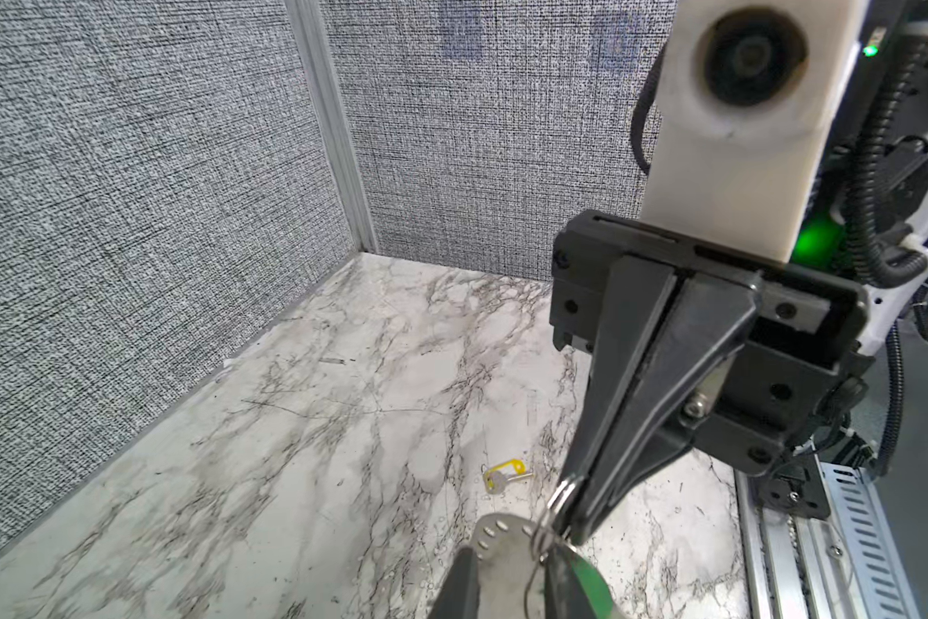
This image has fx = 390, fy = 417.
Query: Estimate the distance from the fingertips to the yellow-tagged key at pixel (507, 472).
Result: 36.1 cm.
